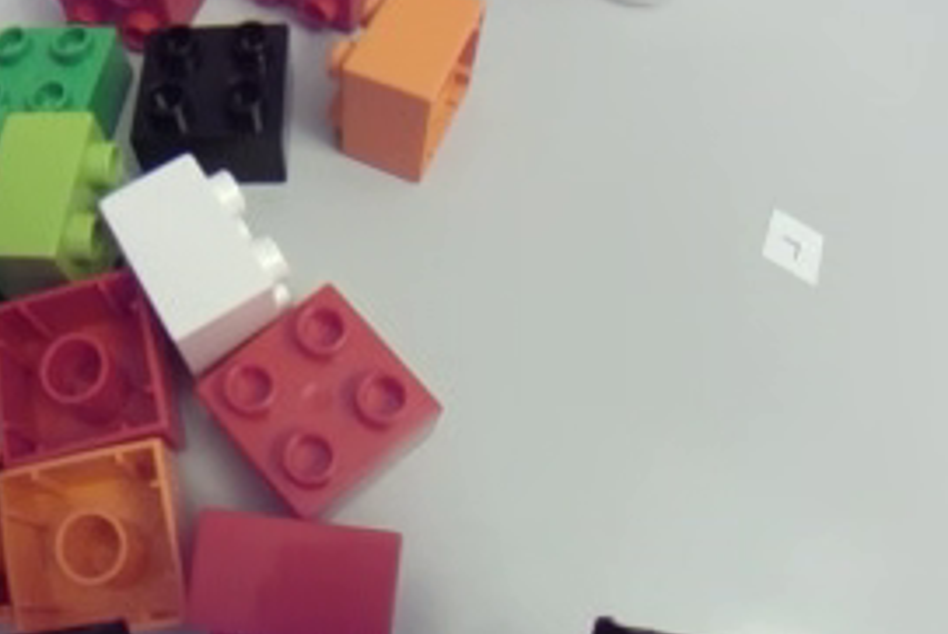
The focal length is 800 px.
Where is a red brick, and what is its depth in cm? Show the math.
Location: (299, 590)
Edges: (187, 579), (392, 607)
Span in the image = √((392 - 187)² + (607 - 579)²) = 207 px
Real span ≈ 3.2 cm
Depth = focal length × real span / span in the image = 800 × 3.2 / 207 = 12.4 cm
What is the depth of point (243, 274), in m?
0.130
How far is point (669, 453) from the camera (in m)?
0.158
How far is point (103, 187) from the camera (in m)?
0.142
